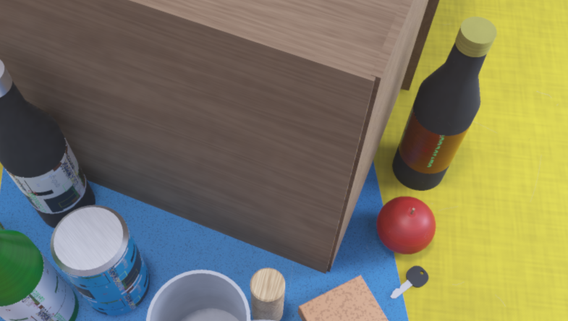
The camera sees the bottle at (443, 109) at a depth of fifty-six centimetres.
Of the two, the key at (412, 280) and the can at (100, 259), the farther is the key.
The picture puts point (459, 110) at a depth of fifty-six centimetres.
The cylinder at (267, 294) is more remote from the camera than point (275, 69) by fifteen centimetres.
